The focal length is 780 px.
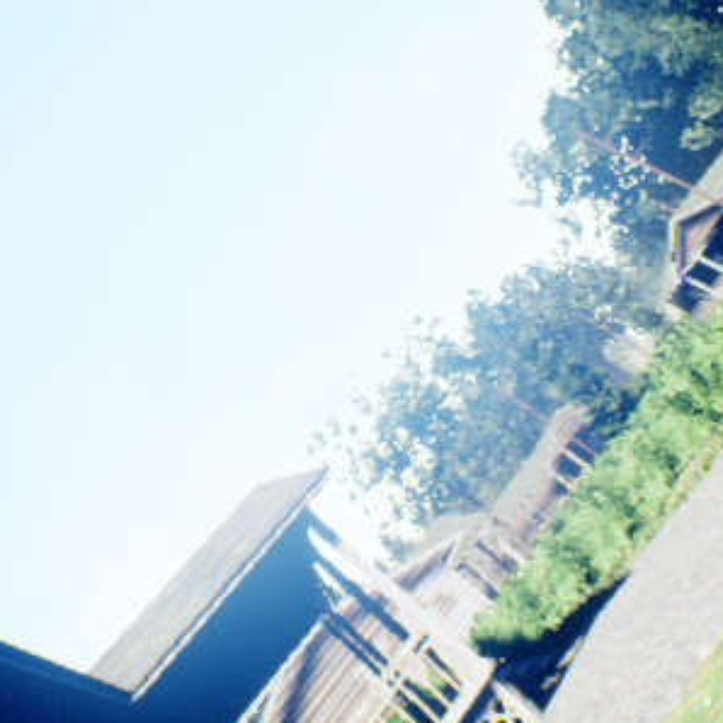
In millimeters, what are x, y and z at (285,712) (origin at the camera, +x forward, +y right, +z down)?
(26466, -2760, 11093)

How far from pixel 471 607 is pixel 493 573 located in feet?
164

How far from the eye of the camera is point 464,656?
12103 millimetres

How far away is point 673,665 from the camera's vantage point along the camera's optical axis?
7379 mm

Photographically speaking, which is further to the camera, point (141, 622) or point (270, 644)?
point (270, 644)

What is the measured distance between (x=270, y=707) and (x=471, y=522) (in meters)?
16.6

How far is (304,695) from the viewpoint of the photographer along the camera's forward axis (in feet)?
87.6

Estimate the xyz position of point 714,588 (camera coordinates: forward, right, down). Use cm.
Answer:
(832, 323, 207)

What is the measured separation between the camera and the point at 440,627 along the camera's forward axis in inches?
482

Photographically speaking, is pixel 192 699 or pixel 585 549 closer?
pixel 192 699

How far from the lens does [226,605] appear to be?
12.8 metres

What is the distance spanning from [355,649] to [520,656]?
5.69 meters

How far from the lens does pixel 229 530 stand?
16.0 meters

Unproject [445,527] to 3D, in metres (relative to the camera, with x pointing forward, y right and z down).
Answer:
(42.61, 3.83, 8.28)

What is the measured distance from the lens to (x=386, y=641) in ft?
90.3

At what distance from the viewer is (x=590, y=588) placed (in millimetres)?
24786

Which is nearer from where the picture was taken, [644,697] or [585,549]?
[644,697]

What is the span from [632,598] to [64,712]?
835 cm

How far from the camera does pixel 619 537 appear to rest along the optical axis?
26.5 meters

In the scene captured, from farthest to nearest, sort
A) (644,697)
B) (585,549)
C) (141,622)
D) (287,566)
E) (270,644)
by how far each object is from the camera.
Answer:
(585,549), (270,644), (141,622), (287,566), (644,697)

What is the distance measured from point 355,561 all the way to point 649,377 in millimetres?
62501

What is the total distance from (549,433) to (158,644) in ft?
225

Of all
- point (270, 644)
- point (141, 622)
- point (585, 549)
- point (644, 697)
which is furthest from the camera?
point (585, 549)
